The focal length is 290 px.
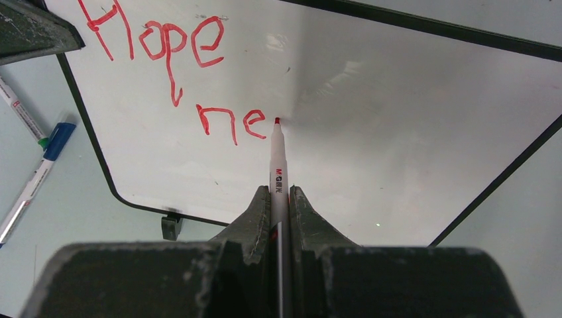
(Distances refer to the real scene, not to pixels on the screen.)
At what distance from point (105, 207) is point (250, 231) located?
0.887 ft

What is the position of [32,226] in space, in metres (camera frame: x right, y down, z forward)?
(-0.256, 0.067, 0.287)

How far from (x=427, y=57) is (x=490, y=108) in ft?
0.171

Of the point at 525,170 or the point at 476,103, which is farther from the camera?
the point at 525,170

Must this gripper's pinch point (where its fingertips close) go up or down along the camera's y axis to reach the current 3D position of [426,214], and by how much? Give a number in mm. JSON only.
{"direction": "down", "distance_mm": 27}

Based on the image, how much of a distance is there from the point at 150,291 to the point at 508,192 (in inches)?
15.44

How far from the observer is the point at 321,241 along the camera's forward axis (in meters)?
0.080

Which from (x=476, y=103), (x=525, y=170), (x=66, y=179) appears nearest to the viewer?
(x=476, y=103)

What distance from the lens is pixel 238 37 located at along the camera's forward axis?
155 millimetres

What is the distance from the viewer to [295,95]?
174 mm

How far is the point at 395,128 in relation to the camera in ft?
0.594

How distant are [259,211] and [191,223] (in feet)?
0.705

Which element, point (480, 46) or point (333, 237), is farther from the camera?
point (480, 46)

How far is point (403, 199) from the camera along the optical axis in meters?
0.223

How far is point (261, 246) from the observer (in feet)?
0.242

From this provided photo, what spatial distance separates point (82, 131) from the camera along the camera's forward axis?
296 millimetres

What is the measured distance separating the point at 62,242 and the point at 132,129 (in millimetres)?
175

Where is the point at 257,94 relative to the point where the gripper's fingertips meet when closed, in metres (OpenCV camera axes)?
(-0.016, -0.058, 0.028)

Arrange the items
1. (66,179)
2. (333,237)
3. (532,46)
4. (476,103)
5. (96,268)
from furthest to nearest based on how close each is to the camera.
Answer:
(66,179) > (476,103) > (532,46) > (333,237) > (96,268)

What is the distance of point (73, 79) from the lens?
186 mm

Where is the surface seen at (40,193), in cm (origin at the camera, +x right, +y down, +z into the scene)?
(-24.9, 3.4, 29.0)

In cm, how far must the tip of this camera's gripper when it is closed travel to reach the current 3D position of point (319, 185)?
8.1

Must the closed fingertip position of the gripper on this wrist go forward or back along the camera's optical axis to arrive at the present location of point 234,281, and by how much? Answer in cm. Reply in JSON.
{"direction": "back", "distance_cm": 11.2}

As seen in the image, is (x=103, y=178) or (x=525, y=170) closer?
(x=103, y=178)

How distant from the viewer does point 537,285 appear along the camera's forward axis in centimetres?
31.3

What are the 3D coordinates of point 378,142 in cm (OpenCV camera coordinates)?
(6.4, -1.2, 19.0)

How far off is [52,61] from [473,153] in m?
0.399
